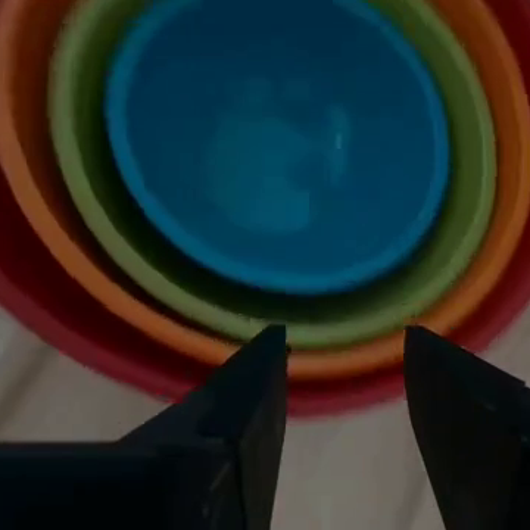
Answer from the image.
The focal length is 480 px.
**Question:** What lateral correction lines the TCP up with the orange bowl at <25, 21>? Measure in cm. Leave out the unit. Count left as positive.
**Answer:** 11.6

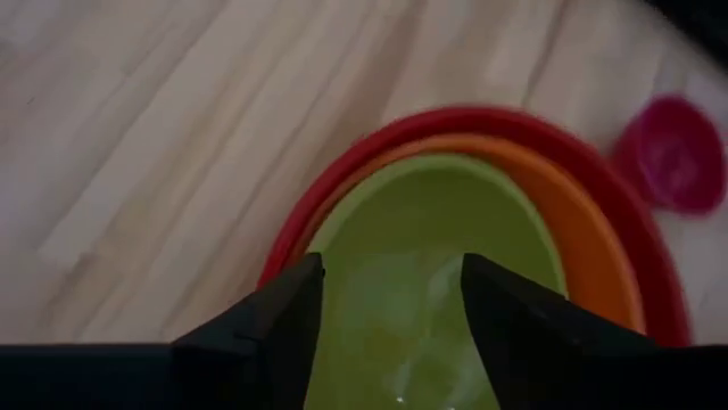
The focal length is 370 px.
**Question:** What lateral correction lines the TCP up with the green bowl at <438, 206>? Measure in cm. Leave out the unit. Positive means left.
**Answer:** -3.5

